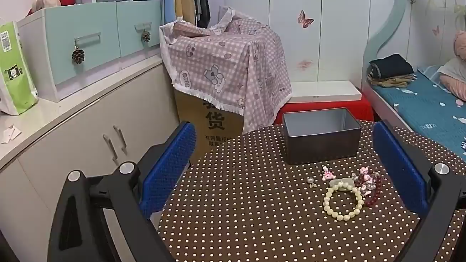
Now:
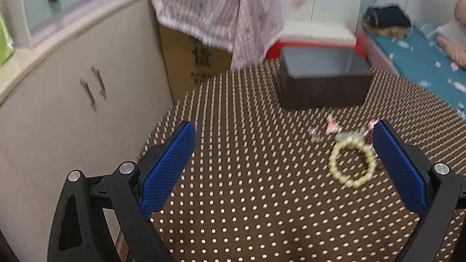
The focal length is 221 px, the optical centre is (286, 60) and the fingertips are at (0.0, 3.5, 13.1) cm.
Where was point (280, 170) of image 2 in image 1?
[283, 210]
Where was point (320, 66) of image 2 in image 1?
[317, 125]
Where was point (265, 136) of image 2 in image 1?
[270, 186]
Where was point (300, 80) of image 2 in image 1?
[299, 138]
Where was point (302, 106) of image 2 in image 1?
[302, 160]
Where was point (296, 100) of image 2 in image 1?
[297, 155]
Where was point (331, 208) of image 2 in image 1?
[324, 236]
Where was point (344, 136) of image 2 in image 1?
[337, 182]
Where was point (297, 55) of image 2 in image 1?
[296, 118]
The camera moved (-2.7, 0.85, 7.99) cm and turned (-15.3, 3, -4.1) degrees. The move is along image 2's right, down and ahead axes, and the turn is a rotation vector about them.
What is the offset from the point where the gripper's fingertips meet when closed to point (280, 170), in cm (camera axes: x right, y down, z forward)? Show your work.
In image 1: (283, 210)
Lens distortion: too large to triangulate
Depth by eye ≈ 25.0 cm
Right of the camera ≈ -0.7 cm
Down from the camera ≈ 13.7 cm
From the fingertips = (right, down, depth) − fingertips = (-0.7, 13.7, 25.0) − (0.0, 3.5, 13.1) = (-0.7, 10.2, 11.9) cm
Between the fingers? no
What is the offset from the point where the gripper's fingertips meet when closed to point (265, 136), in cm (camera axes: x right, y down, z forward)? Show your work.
In image 1: (270, 186)
Lens distortion: too large to triangulate
Depth by eye ≈ 29.8 cm
Right of the camera ≈ -2.8 cm
Down from the camera ≈ 10.7 cm
From the fingertips = (right, down, depth) − fingertips = (-2.8, 10.7, 29.8) − (0.0, 3.5, 13.1) = (-2.8, 7.2, 16.7) cm
Between the fingers? no
